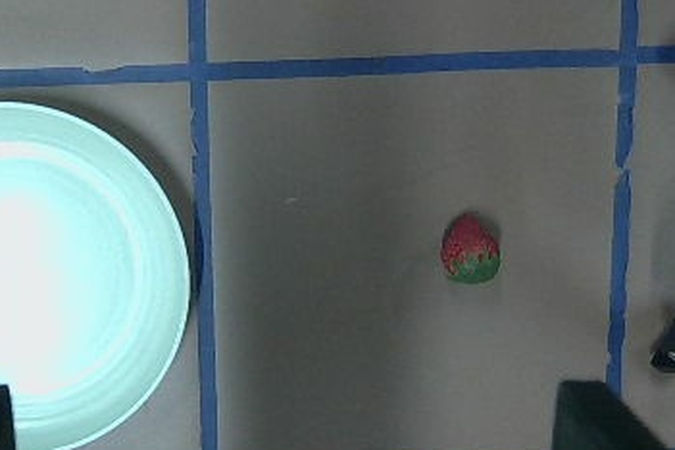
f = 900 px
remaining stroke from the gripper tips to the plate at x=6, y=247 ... 33 centimetres
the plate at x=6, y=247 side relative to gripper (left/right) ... left
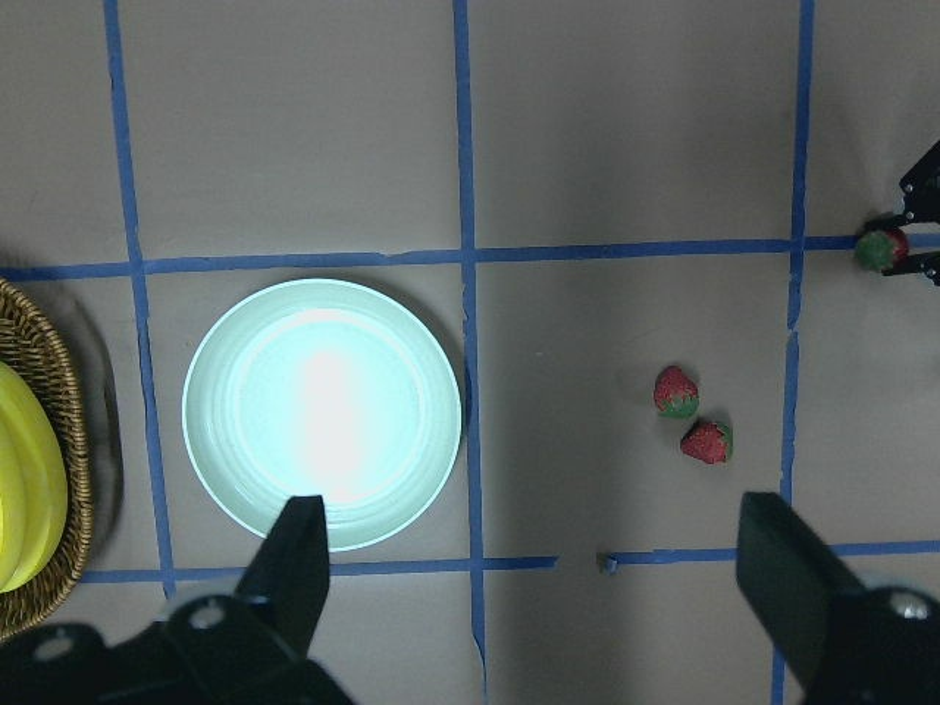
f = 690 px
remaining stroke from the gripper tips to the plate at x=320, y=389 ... 33 centimetres
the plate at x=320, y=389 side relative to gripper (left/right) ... left
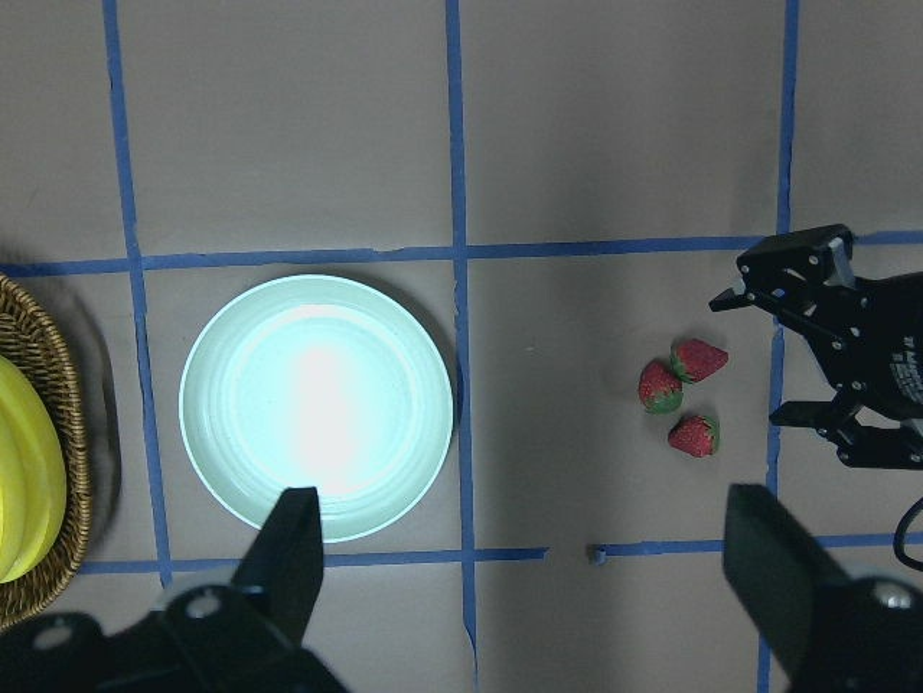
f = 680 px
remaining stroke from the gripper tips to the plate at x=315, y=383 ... 33 centimetres
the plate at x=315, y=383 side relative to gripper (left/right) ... left
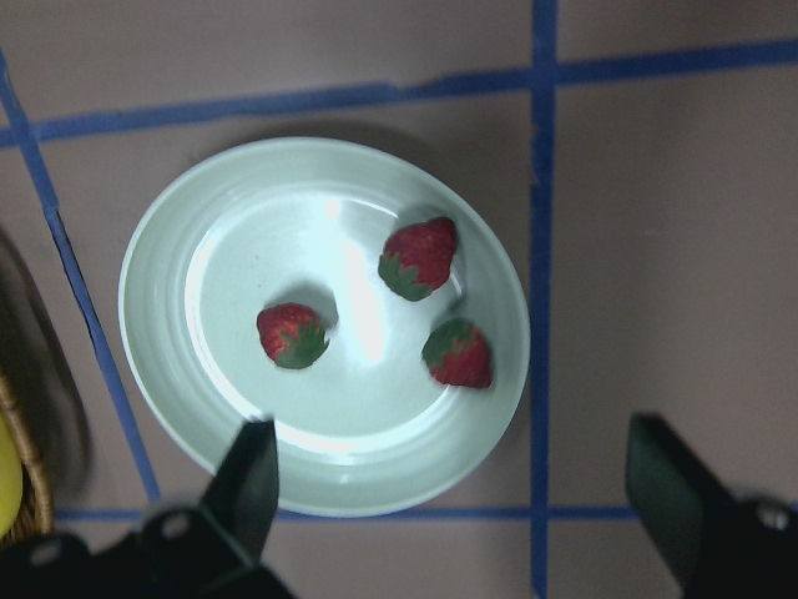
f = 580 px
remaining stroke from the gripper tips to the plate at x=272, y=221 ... 12 centimetres
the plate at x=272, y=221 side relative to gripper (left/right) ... left
